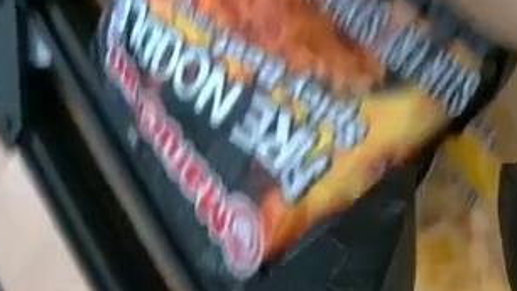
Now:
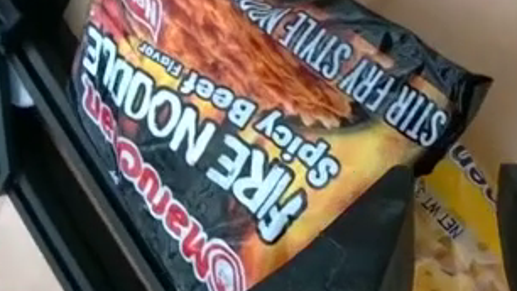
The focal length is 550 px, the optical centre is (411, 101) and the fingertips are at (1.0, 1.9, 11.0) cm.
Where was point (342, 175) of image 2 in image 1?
[369, 137]
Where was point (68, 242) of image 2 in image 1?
[76, 200]
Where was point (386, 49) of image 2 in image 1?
[423, 16]
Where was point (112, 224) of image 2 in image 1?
[124, 187]
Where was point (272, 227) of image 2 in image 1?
[294, 188]
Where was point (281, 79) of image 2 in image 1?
[316, 40]
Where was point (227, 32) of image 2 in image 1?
out of view
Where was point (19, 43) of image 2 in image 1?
out of view
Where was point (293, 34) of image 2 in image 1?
out of view
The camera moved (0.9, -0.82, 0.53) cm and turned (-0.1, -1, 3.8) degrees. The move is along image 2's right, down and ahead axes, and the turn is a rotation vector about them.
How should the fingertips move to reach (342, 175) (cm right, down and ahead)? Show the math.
In image 1: (369, 137)
Lens distortion: small
With the camera's turn undone = (369, 137) rotated by (0.1, 1, -3.8) degrees = (381, 138)
Shift in x = 381 - 342 = 39 px
Pixels from centre = 381 - 411 = -30 px
Depth = (focal length · move right - pixels from centre · move ahead) / shift = (550 · 0.9 - (-30) · 0.53) / 39 = (495 - (-15.9)) / 39 = 510.9 / 39 = 13.1 cm
Right of the camera = (x - centre x) · depth / focal length = (342 - 411) · 13.1 / 550 = -1.6 cm
Down from the camera = (y - centre y) · depth / focal length = (175 - 101) · 13.1 / 550 = 1.8 cm
From the fingertips = (right, down, depth) - fingertips = (-1.6, 1.8, 13.1) - (1.0, 1.9, 11.0) = (-2.6, -0.1, 2.1) cm
If I closed now, would that point be between the fingertips? no
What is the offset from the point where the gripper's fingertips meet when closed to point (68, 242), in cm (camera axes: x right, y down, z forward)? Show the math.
In image 1: (76, 200)
Lens distortion: small
With the camera's turn undone = (76, 200) rotated by (0.1, 1, -3.8) degrees = (96, 219)
Shift in x = 96 - 68 = 28 px
Pixels from centre = 96 - 411 = -315 px
Depth = (focal length · move right - pixels from centre · move ahead) / shift = (550 · 0.9 - (-315) · 0.53) / 28 = (495 - (-166.95)) / 28 = 661.95 / 28 = 23.6 cm
Right of the camera ≈ -14.9 cm
Down from the camera ≈ 6.1 cm
From the fingertips = (right, down, depth) - fingertips = (-14.9, 6.1, 23.6) - (1.0, 1.9, 11.0) = (-15.9, 4.2, 12.6) cm
If I closed now, would that point be between the fingertips? no
